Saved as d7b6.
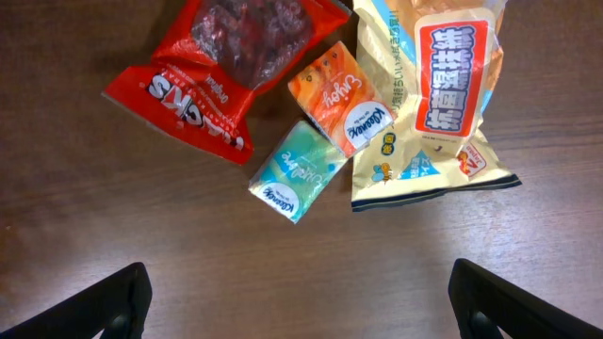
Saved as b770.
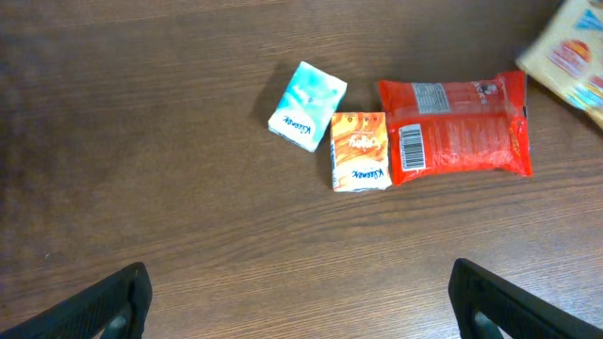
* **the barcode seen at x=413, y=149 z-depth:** 29.1 cm.
